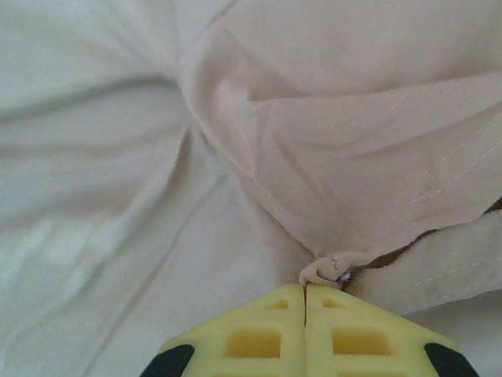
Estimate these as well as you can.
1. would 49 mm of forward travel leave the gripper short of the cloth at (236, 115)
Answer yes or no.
yes
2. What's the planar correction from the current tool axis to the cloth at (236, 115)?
In the plane normal to the approach direction, the tool must move to align with the cloth at (236, 115) by 27 mm left and 26 mm up.
